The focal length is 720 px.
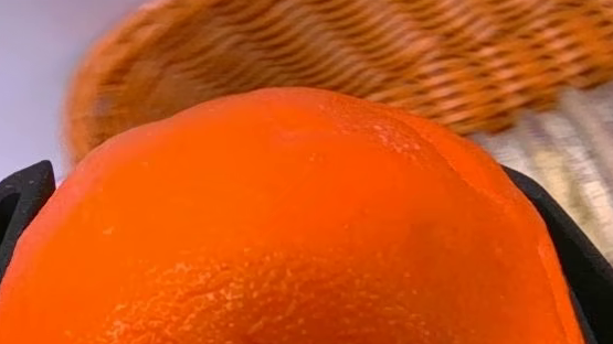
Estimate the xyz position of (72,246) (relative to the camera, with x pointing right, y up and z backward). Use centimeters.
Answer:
(-2.3, -0.7, -6.7)

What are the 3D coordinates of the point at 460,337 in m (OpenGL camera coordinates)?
(0.013, -0.015, -0.065)

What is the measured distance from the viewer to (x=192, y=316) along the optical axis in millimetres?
61

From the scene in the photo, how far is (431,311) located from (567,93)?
0.184 m

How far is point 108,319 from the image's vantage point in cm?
6.2

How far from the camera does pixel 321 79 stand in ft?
0.931

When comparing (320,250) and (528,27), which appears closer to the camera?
(320,250)

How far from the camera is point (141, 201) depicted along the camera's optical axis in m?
0.067

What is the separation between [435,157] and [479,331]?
19mm

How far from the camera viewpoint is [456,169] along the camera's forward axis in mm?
77

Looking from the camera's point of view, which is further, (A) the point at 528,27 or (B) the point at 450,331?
(A) the point at 528,27

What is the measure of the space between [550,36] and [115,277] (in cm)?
24.5

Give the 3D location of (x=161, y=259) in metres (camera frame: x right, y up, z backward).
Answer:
(-0.013, -0.008, -0.062)

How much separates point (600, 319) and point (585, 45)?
199 millimetres

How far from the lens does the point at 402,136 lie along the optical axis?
7.7 centimetres

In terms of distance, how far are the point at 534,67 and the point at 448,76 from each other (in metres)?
0.029

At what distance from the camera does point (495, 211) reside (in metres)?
0.076

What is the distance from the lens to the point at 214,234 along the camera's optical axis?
63 millimetres

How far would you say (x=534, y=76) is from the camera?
0.277 meters

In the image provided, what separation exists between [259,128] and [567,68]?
22.4 cm
